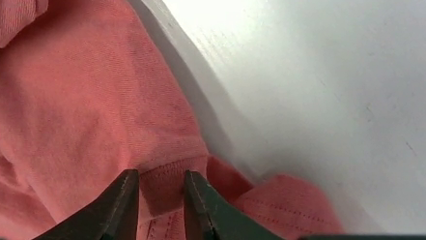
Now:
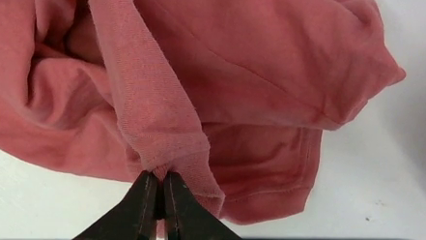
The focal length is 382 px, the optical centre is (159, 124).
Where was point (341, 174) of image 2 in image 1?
out of view
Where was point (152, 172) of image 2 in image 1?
on the gripper
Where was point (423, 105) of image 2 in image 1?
out of view
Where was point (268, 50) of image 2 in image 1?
out of view
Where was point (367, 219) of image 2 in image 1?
out of view
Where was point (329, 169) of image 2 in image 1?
out of view
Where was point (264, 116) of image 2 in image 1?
out of view
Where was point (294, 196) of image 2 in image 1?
out of view
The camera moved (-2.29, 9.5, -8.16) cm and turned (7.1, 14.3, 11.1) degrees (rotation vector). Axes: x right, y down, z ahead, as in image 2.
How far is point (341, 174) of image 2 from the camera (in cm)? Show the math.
Same point in image 1: out of view, so can't triangulate
Estimated depth ≈ 29.6 cm
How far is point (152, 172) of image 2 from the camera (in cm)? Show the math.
Same point in image 1: it moves with the camera, so can't triangulate
Estimated depth ≈ 13.7 cm
